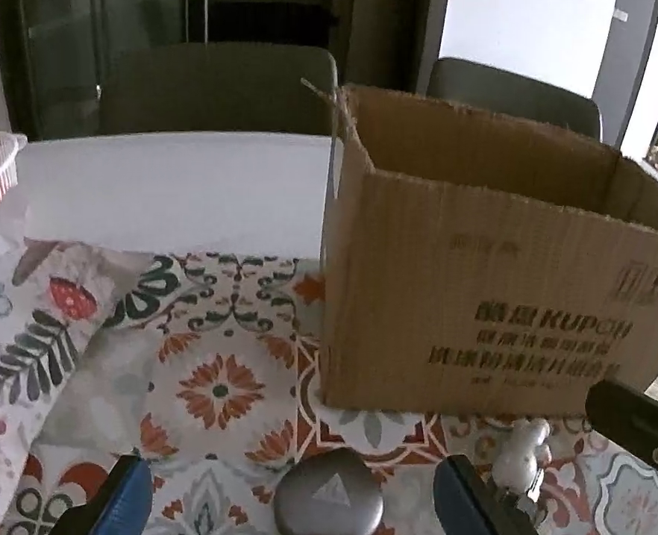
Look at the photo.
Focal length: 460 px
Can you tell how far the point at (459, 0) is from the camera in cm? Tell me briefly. 120.5 centimeters.
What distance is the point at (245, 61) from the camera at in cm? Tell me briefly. Roughly 62.9 centimeters.
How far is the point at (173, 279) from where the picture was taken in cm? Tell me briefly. Somewhere near 34.9 centimeters.
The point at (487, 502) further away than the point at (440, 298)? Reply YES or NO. NO
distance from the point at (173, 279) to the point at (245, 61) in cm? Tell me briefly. Just about 42.4 centimeters.
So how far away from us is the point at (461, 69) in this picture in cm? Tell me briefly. Depth: 77.2 centimeters.
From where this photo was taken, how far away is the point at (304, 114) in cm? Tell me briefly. About 64.6 centimeters.
